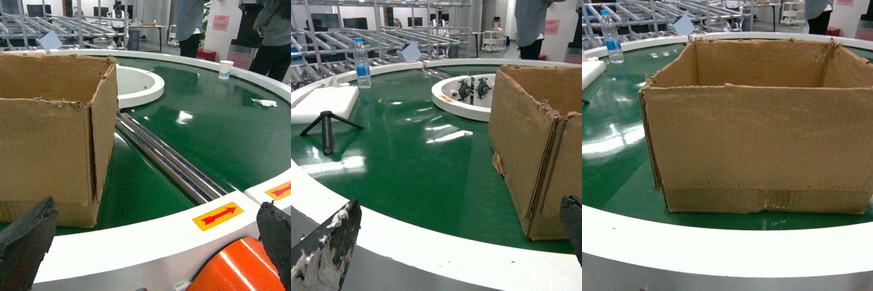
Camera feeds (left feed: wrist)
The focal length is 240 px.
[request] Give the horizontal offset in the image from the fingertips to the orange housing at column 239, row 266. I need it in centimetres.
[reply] right by 11.5 cm
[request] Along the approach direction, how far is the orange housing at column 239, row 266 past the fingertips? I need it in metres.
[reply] 0.103 m
